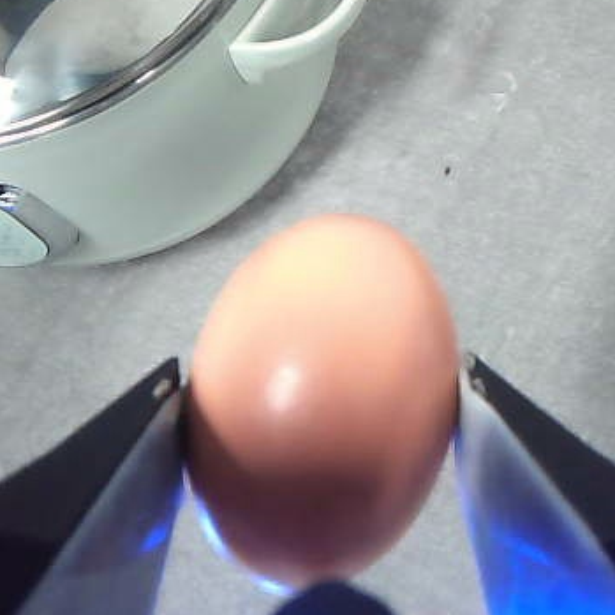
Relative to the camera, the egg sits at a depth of 0.106 m.
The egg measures 0.040 m across.
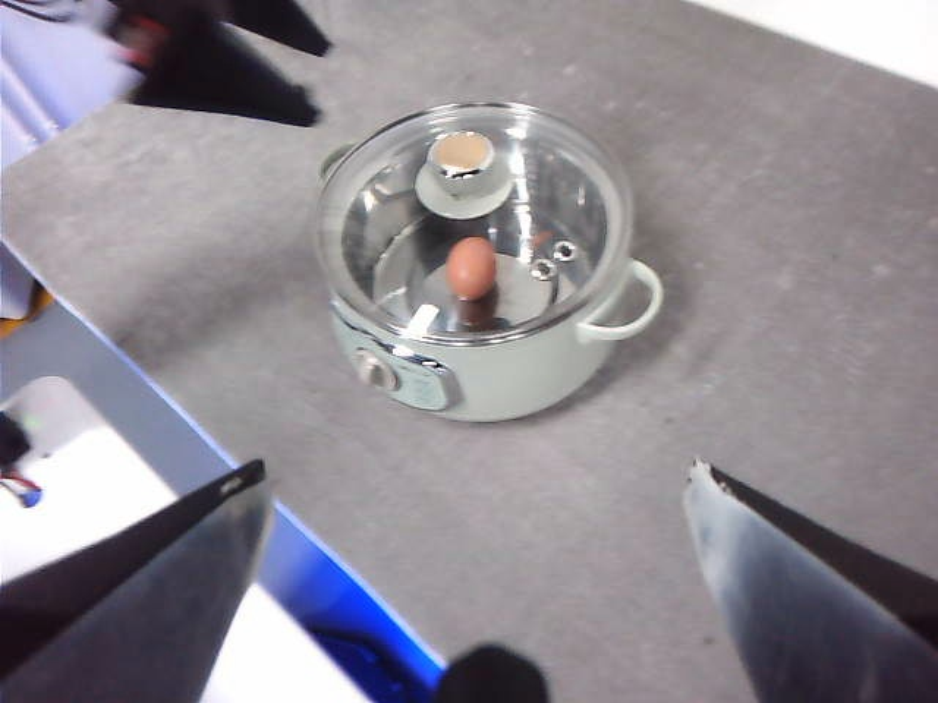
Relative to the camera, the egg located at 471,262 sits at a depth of 0.527 m.
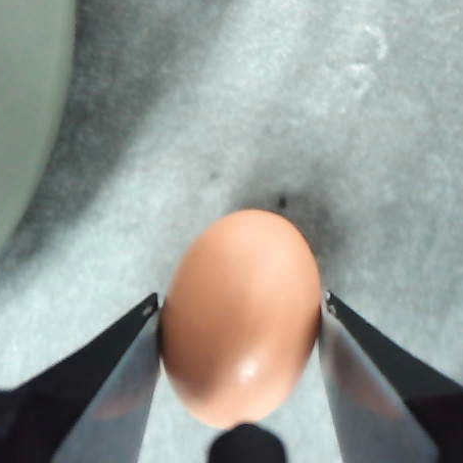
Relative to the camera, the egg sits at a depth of 0.108 m.
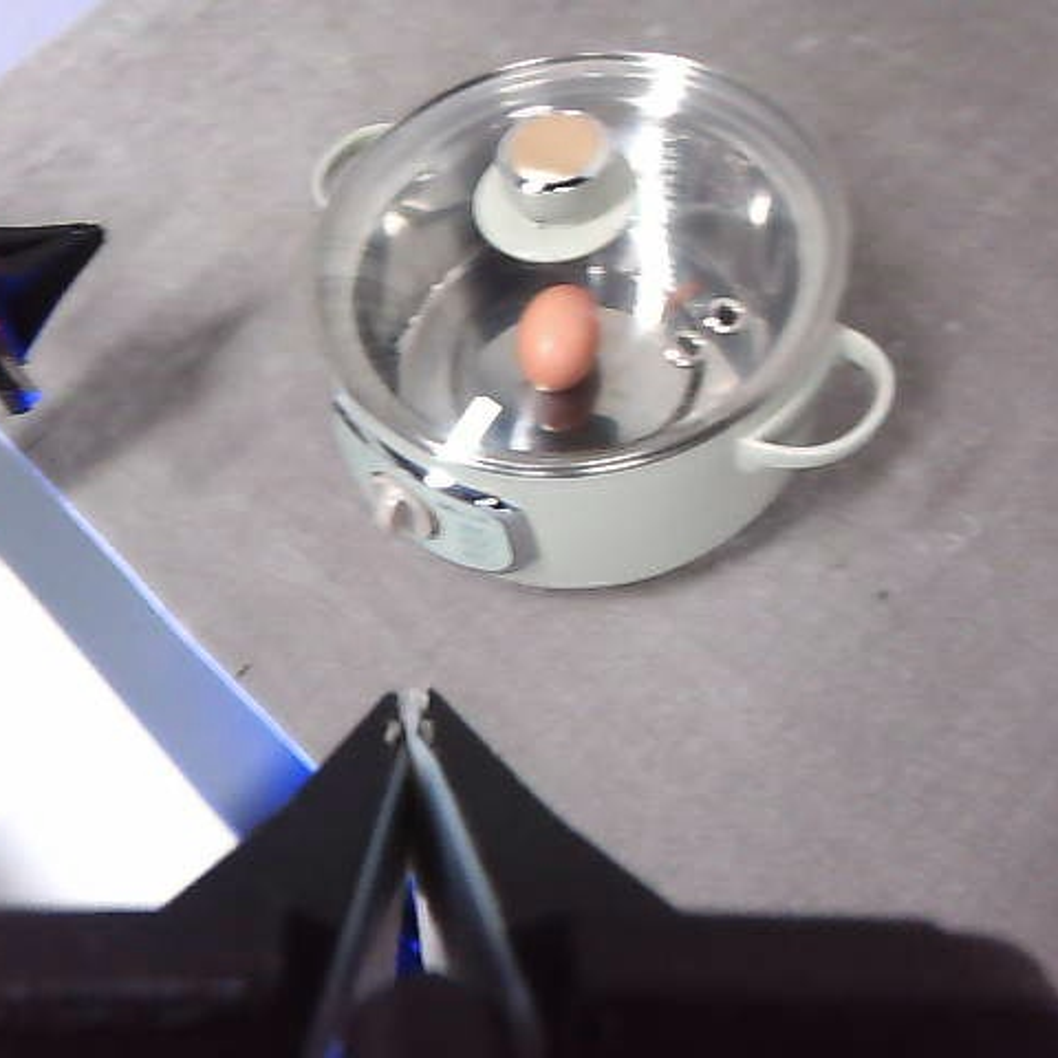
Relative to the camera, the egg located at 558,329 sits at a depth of 0.486 m.
